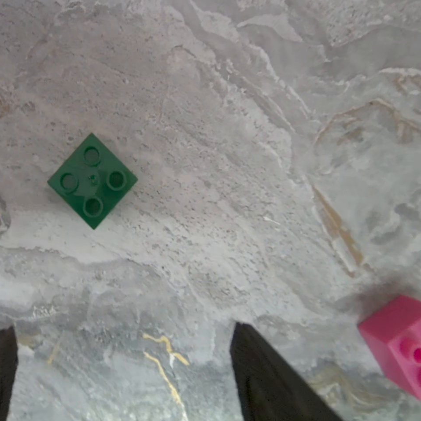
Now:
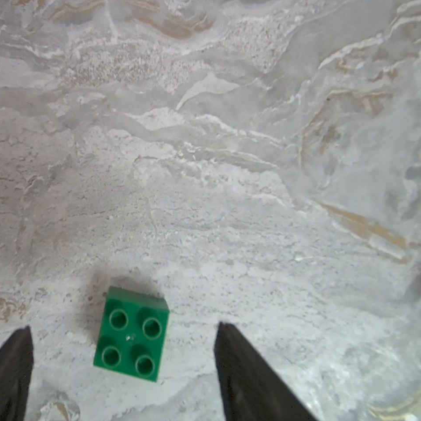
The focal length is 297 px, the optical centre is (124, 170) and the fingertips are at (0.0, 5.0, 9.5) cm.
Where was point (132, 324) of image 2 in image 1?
[99, 167]
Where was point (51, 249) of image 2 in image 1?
[58, 75]
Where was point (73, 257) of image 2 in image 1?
[74, 94]
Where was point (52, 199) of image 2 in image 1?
[83, 32]
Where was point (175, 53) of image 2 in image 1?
out of view
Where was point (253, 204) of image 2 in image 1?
[255, 149]
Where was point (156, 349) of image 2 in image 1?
[111, 199]
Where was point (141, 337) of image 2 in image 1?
[103, 181]
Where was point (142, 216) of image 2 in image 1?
[154, 98]
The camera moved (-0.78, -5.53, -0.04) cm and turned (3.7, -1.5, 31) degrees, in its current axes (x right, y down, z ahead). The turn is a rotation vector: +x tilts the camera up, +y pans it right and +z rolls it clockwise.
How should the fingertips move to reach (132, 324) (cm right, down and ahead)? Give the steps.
In image 1: (99, 167)
Lens distortion: small, but non-square pixels can throw off triangulation
Estimated depth ≈ 14.2 cm
Right of the camera ≈ 0.4 cm
Down from the camera ≈ 6.9 cm
Offset = (right, down, depth) - fingertips = (0.4, 6.9, 14.2) - (0.0, 5.0, 9.5) = (0.4, 1.9, 4.7) cm
Would the fingertips close on that exact spot? no
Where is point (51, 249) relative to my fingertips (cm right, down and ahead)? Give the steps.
In image 1: (58, 75)
Lens distortion: small, but non-square pixels can throw off triangulation
Estimated depth ≈ 16.5 cm
Right of the camera ≈ -4.1 cm
Down from the camera ≈ 4.1 cm
Offset = (right, down, depth) - fingertips = (-4.1, 4.1, 16.5) - (0.0, 5.0, 9.5) = (-4.1, -0.9, 7.0) cm
Would the fingertips close on that exact spot? no
